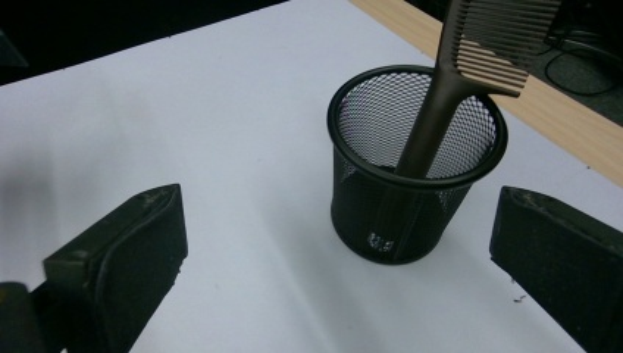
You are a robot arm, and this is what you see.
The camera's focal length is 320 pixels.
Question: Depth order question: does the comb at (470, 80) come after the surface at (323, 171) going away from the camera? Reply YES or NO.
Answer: NO

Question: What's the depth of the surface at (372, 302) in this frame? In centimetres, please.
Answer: 20.4 centimetres

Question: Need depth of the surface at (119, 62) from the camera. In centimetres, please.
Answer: 38.7 centimetres

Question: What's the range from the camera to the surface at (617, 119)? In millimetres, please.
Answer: 1184 millimetres

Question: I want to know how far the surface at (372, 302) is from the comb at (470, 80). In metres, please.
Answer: 0.142 metres

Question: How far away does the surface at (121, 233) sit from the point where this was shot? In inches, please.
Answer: 2.4 inches

